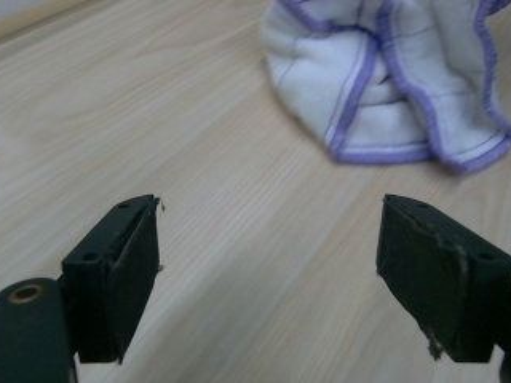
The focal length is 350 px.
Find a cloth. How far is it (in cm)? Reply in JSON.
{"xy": [396, 78], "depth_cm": 18.0}
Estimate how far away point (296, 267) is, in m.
0.14
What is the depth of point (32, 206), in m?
0.15
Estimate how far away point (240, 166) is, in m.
0.17
